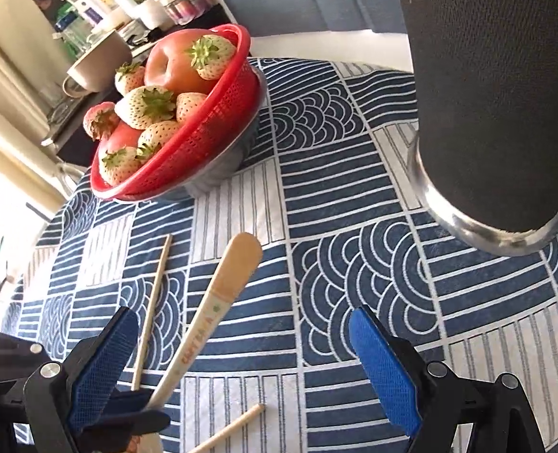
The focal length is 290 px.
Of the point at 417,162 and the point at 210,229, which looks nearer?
the point at 417,162

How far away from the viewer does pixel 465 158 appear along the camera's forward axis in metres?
0.111

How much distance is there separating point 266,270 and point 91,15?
0.790m

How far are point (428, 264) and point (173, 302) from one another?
0.527ft

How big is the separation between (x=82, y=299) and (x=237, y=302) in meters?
0.170

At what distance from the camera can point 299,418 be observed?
12.3cm

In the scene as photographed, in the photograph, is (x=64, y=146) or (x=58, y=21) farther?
(x=58, y=21)

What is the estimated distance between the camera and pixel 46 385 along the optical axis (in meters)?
0.052

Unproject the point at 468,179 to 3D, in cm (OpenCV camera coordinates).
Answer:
(9.1, -2.2, 11.8)

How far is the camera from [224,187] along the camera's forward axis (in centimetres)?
22.9

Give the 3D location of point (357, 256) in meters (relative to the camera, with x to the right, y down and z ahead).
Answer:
(0.044, 0.017, 0.159)

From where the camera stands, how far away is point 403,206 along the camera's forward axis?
163mm

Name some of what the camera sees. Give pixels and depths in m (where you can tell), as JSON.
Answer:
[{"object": "dark cup", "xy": [493, 72]}, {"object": "spoon", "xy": [214, 309], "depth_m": 0.122}]

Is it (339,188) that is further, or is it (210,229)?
(210,229)

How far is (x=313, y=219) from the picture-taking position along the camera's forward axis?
0.183 meters

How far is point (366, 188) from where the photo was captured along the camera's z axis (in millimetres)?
180

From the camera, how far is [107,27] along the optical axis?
469mm

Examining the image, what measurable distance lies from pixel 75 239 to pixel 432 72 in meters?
0.366
